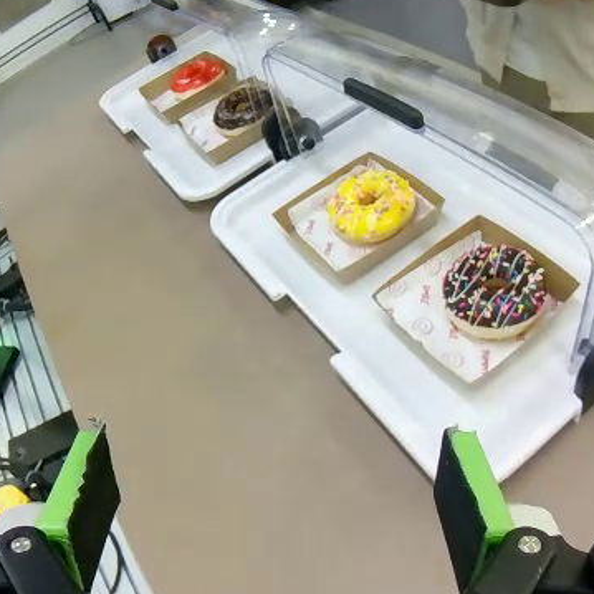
- Teleop here, how wide is the yellow donut at pixel [373, 204] so I can set the jaws? Measure in m.
= 0.092
- What's nearer the camera in this picture, the chocolate donut at pixel [495, 292] or the yellow donut at pixel [373, 204]?
= chocolate donut
